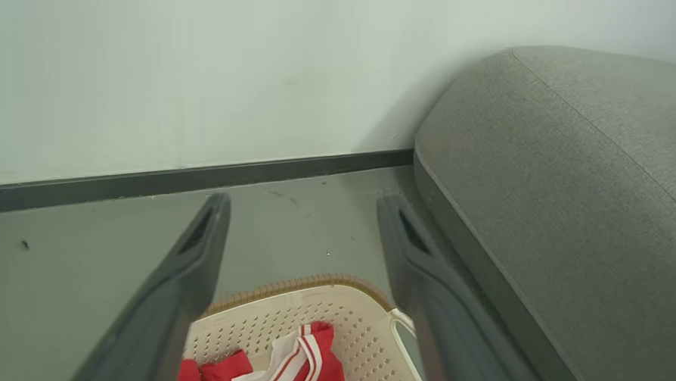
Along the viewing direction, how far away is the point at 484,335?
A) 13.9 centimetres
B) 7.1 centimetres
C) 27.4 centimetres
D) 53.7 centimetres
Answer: B)
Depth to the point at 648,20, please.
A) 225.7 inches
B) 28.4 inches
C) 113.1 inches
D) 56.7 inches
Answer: B)
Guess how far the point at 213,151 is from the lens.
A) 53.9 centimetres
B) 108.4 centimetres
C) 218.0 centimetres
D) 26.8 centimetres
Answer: A)
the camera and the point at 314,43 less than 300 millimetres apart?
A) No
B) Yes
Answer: A)
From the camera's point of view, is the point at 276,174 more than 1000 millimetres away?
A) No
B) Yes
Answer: A)
